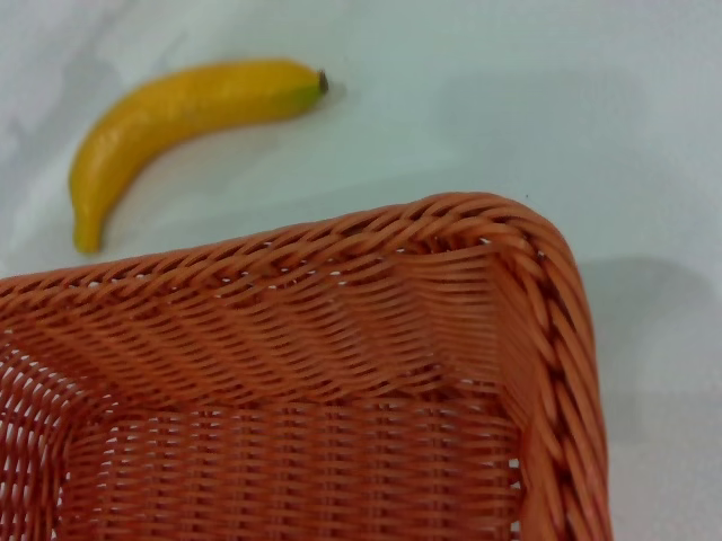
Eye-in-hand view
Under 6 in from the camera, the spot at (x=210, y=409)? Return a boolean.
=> False
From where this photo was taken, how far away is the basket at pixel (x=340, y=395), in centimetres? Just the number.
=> 29.7
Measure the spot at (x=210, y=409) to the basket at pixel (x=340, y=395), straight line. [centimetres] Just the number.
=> 6.5
